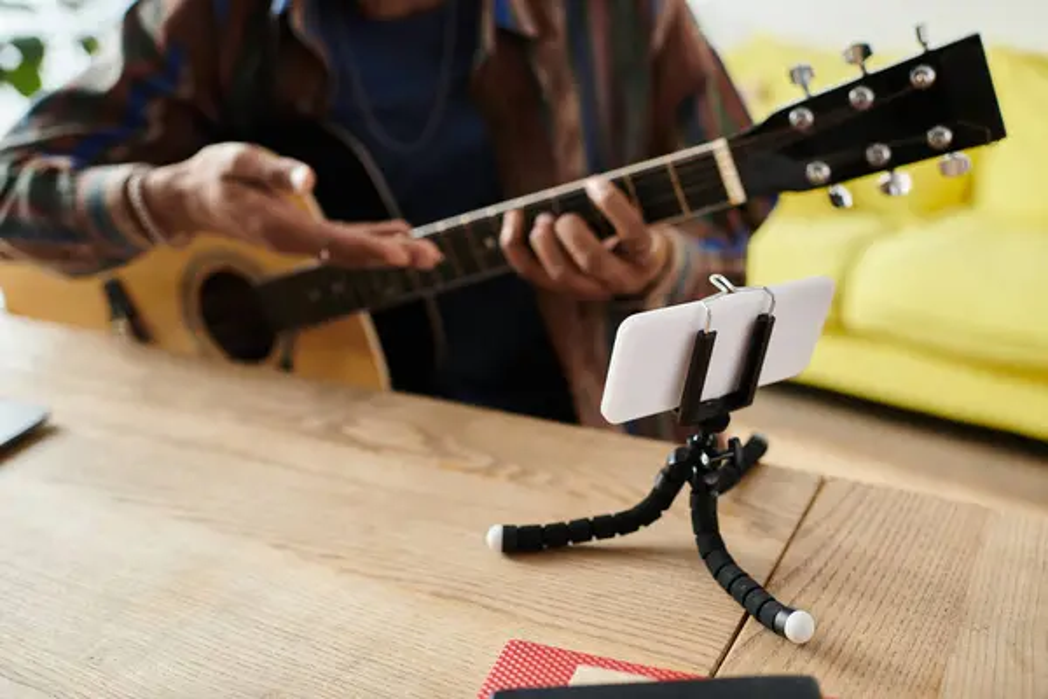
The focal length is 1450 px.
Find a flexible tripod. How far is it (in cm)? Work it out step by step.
Position in the image: (701, 481)
Edge pixels: (627, 533), (774, 306)
Apparent span = sqrt((774 - 627)^2 + (533 - 306)^2) = 270 px
Actual span ≈ 18.9 cm
Depth = focal length * actual span / apparent span = 1450 * 18.9 / 270 = 101.5 cm
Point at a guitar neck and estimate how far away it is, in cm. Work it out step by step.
Position in the image: (482, 238)
Edge pixels: (269, 311), (730, 165)
Apparent span = sqrt((730 - 269)^2 + (311 - 165)^2) = 484 px
Actual span ≈ 45.0 cm
Depth = focal length * actual span / apparent span = 1450 * 45.0 / 484 = 134.8 cm
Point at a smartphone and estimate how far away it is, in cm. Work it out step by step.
Position in the image: (732, 325)
Edge pixels: (605, 383), (832, 301)
Apparent span = sqrt((832 - 605)^2 + (383 - 301)^2) = 241 px
Actual span ≈ 16.0 cm
Depth = focal length * actual span / apparent span = 1450 * 16.0 / 241 = 96.3 cm
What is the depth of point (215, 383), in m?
1.302
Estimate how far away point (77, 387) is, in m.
1.306
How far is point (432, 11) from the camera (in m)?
1.497
